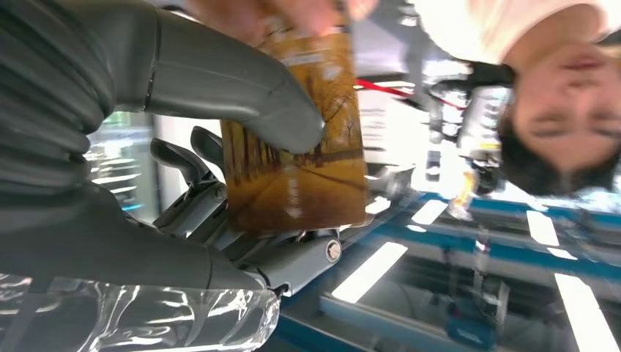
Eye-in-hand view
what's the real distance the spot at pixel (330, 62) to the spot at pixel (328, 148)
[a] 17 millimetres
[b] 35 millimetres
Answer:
b
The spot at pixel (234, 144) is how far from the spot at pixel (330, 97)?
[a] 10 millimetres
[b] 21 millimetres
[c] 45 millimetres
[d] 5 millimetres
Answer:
c
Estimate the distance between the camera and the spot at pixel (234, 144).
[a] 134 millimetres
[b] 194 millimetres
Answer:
a
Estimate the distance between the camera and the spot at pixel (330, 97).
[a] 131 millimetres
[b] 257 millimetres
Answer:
a
